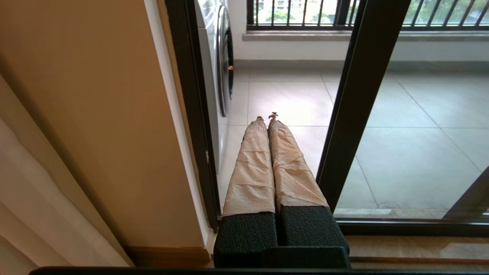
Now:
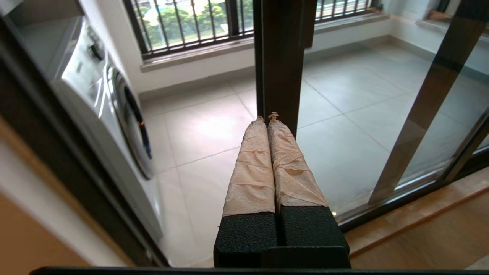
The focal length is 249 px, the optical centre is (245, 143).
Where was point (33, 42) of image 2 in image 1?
out of view
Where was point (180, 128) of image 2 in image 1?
[261, 97]
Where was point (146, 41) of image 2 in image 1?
[255, 13]
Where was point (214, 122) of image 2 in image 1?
[294, 100]
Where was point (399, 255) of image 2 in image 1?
out of view
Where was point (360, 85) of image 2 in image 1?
[472, 106]
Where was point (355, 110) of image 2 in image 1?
[456, 128]
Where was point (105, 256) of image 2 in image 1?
[181, 116]
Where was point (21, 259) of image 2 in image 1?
[137, 59]
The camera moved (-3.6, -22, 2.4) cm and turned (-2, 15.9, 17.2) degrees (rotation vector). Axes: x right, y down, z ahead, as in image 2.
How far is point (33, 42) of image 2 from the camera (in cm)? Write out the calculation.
Same point in image 1: out of view, so can't triangulate
Depth: about 73.4 cm
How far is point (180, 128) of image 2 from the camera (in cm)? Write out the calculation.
Same point in image 1: (261, 97)
Lens distortion: small
Corrected for the turn = (261, 97) rotated by (2, -15.9, -17.2) degrees = (176, 94)
Disparity in y = 94 - 128 = -34 px
Pixels from centre = 94 - 143 = -49 px
Depth = (focal length * move down - pixels from centre * move ahead) / disparity = (249 * (-22) - (-49) * 2.4) / (-34) = (-5478 - (-117.6)) / (-34) = -5360.4 / (-34) = 157.7 cm
